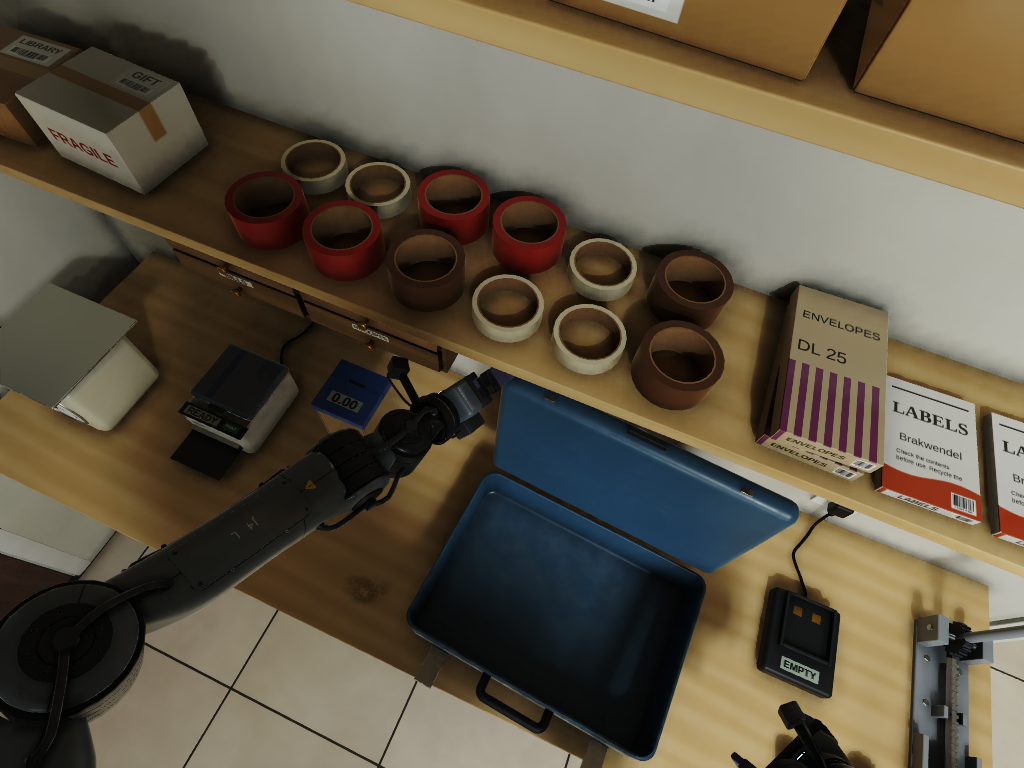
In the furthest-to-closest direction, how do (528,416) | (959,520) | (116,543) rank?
(116,543), (528,416), (959,520)

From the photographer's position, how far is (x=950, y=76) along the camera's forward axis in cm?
30.4

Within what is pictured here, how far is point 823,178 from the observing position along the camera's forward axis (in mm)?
616

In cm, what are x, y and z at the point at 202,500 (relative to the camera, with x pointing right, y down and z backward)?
(-63.5, 23.9, -114.0)

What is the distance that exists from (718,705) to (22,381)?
141.7cm

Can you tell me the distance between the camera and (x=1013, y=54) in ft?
0.94

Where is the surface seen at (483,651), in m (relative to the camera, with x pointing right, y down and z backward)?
(-0.053, 0.496, -1.031)

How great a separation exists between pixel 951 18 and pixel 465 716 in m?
1.86

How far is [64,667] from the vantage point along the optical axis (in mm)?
397

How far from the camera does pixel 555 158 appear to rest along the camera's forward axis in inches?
28.87

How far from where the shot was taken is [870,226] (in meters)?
0.64

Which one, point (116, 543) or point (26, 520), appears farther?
point (116, 543)

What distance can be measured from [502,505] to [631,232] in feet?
2.09

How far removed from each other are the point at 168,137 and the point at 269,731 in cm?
161.0

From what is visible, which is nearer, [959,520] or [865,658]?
[959,520]

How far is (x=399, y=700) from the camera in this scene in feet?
5.50

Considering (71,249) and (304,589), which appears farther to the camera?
(71,249)

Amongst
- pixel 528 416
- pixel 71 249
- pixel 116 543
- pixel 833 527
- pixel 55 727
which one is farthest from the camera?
pixel 116 543

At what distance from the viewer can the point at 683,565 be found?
1138 mm

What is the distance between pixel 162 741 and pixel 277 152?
5.540 feet

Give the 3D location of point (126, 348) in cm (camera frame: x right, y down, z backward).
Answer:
(-79.5, -7.3, -114.6)

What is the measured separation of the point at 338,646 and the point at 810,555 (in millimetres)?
1381

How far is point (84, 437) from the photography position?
1190 mm
